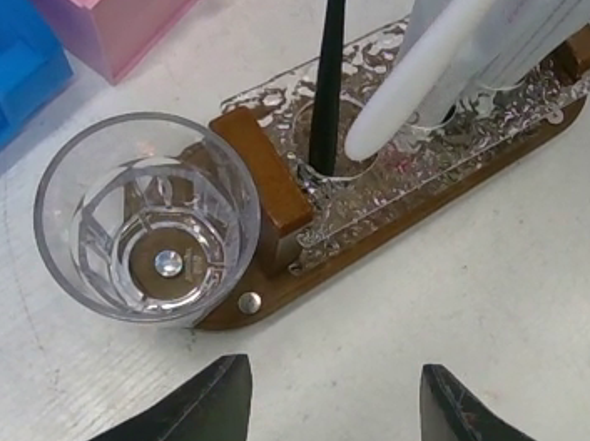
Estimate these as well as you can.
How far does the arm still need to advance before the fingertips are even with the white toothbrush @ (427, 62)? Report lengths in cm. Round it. It's 11 cm.
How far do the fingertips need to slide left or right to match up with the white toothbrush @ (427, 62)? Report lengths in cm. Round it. Something like 3 cm to the right.
